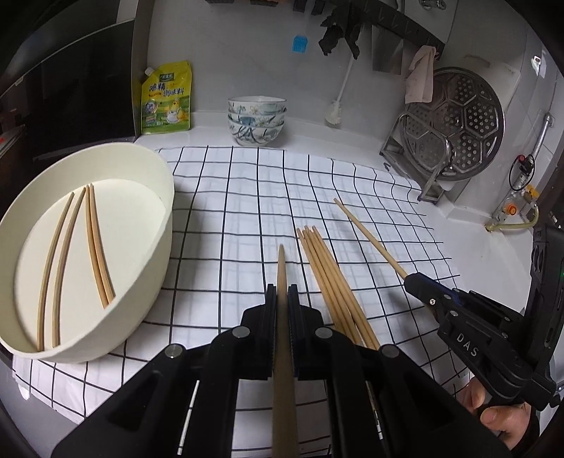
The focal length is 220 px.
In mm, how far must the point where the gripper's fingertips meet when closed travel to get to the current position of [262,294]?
92

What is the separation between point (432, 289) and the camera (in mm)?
145

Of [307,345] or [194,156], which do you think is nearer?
[307,345]

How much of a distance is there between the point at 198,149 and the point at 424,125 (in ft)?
1.66

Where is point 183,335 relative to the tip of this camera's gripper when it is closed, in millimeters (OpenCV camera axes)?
(-89, 56, 37)

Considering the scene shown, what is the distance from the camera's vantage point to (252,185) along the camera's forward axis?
0.33 meters

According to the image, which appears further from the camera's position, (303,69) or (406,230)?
(303,69)

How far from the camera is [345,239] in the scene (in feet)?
0.97

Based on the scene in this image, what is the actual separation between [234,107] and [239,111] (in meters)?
0.01

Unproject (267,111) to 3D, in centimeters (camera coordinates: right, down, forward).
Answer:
(-2.6, -22.5, 34.4)

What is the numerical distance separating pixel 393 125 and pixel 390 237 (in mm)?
387

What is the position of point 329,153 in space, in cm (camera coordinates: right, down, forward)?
(11.4, -20.0, 48.3)

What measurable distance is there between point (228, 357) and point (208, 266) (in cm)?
17.1

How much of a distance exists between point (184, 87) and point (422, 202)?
0.62 m

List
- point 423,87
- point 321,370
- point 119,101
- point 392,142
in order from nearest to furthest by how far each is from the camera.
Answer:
1. point 321,370
2. point 119,101
3. point 423,87
4. point 392,142

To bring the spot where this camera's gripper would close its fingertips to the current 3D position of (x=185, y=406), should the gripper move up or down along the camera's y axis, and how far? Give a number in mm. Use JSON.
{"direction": "down", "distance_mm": 23}

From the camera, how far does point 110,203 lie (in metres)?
0.22

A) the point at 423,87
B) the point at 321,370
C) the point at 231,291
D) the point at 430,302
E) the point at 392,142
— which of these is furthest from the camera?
the point at 392,142

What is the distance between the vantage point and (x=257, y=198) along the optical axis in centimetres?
31.3

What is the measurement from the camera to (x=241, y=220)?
27.8 centimetres

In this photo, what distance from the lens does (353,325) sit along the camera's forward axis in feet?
0.67

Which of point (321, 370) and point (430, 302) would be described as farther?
point (430, 302)

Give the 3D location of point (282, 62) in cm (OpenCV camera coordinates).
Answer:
(0.2, -39.4, 37.4)

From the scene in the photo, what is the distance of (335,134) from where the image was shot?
1.711 feet

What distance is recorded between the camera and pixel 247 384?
15.1 centimetres

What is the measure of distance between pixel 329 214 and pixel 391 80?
43.8 centimetres

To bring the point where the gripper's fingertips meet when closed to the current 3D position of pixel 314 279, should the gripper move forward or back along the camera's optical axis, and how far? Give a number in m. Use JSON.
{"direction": "forward", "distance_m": 0.111}
